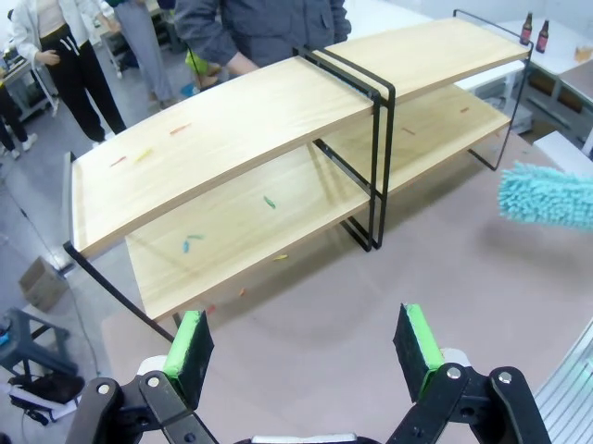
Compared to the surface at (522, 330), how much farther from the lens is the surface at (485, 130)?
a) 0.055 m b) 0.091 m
b
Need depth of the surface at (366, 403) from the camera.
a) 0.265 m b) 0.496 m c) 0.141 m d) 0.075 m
b
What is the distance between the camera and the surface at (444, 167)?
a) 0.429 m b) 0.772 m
b
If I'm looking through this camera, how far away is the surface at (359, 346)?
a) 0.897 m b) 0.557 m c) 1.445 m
b
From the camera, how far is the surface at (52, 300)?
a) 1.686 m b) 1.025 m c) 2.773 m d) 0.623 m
a
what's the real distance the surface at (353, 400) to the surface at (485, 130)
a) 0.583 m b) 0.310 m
a
